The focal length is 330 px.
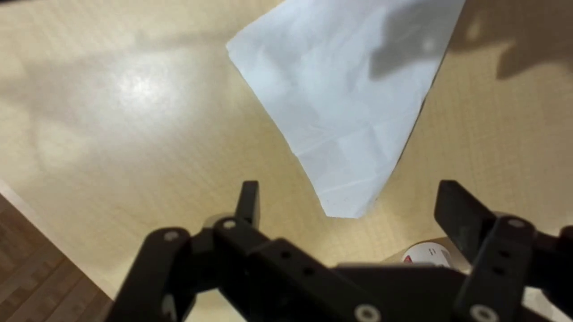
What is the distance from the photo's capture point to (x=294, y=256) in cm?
9.2

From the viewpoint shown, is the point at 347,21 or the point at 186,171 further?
the point at 186,171

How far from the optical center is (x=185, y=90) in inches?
10.90

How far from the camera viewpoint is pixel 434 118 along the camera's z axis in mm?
279

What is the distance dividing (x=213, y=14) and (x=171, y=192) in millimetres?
172

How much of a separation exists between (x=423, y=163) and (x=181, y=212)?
24.1 cm

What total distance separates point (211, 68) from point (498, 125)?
0.24m

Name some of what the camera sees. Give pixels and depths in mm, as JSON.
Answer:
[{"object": "tissue", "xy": [339, 99], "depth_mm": 272}]

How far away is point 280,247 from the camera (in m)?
0.10

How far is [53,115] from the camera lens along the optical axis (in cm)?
29.2

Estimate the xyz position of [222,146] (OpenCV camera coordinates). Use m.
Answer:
(-0.060, -0.014, 0.299)

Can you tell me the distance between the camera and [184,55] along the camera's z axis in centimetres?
26.3

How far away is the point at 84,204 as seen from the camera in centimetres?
33.6

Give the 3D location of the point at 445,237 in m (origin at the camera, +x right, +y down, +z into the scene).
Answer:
(0.160, 0.076, 0.334)

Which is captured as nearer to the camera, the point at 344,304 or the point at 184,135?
the point at 344,304

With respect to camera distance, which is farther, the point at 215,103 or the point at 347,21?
the point at 215,103

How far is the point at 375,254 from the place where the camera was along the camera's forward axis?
0.35 meters
